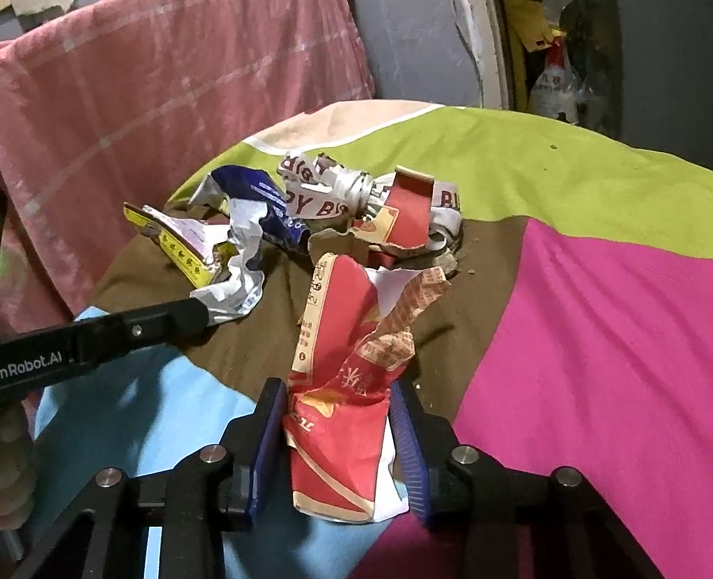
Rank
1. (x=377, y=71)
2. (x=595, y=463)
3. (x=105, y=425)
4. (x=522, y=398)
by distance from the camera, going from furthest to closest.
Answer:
(x=377, y=71), (x=105, y=425), (x=522, y=398), (x=595, y=463)

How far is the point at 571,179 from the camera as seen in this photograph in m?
0.194

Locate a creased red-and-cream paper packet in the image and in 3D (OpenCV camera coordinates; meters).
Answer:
(343,402), at (-0.004, 0.036, 0.110)

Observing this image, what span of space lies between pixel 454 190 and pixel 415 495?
14.1cm

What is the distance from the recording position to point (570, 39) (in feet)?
3.227

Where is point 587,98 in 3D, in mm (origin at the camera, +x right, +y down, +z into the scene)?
(951, -772, 1045)

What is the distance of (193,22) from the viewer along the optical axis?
0.263 m

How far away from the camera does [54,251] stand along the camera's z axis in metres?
0.202

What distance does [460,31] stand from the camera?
19.88 inches

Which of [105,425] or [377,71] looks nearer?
[105,425]

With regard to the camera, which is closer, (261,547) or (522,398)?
(261,547)

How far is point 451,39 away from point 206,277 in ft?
2.083

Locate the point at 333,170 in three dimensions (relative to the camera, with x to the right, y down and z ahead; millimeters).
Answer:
(-11, -60, 170)

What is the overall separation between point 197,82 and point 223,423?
0.341 metres

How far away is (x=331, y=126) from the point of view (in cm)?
30.5

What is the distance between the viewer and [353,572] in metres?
0.078

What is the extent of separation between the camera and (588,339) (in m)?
0.115

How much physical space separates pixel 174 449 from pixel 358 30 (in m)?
0.745
